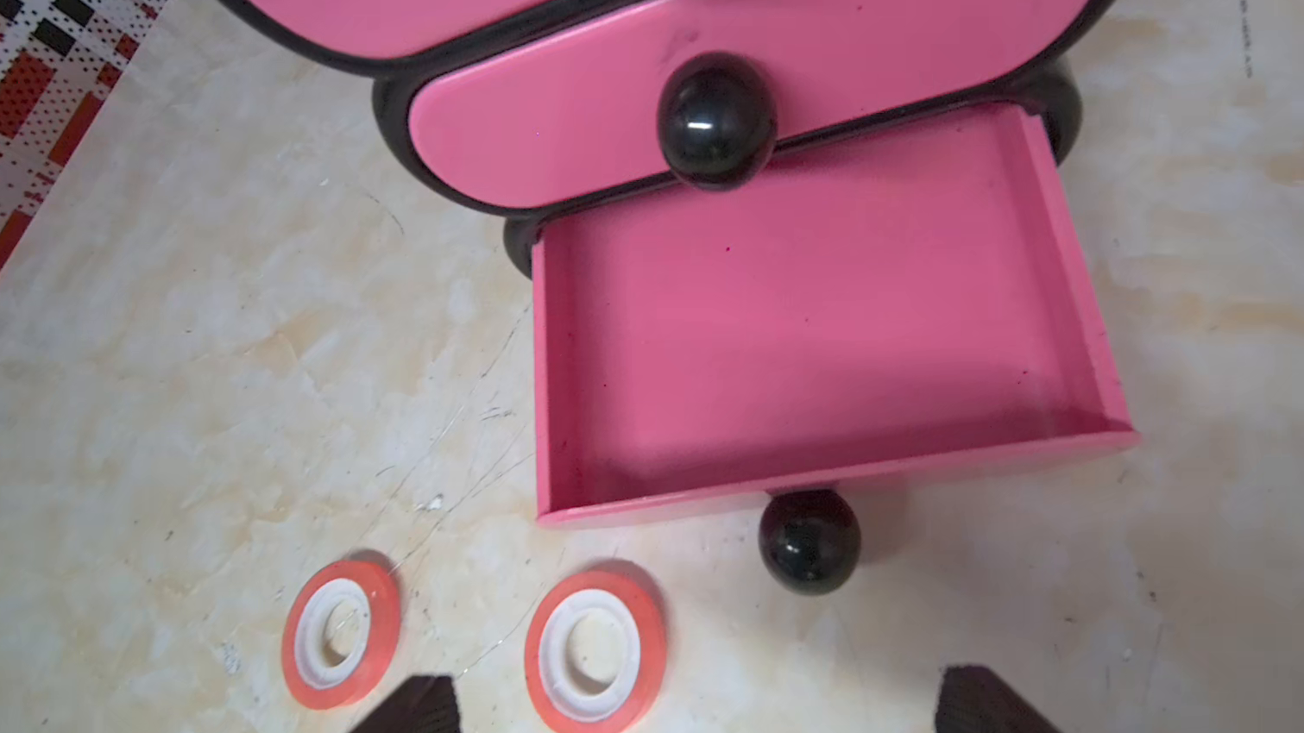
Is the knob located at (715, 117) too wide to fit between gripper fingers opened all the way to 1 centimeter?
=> Yep
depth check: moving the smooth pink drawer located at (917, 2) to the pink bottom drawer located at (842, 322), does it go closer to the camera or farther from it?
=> Farther
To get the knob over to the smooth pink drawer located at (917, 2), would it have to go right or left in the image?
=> Right
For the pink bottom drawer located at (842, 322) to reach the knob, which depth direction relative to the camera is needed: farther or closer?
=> Closer
